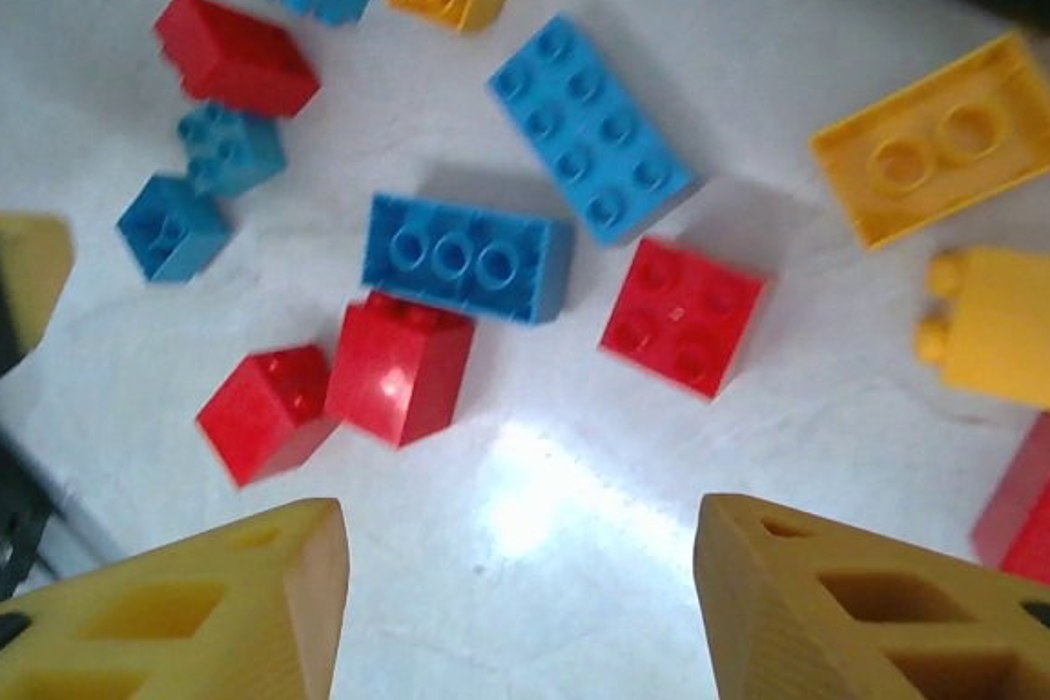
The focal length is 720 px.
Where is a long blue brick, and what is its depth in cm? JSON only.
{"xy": [618, 174], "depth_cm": 20.1}
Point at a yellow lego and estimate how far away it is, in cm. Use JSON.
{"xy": [983, 126], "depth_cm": 16.3}
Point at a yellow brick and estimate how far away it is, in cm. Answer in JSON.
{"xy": [1016, 329], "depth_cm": 15.1}
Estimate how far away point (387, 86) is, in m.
0.259
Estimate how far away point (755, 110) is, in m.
0.203
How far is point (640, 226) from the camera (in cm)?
20.9
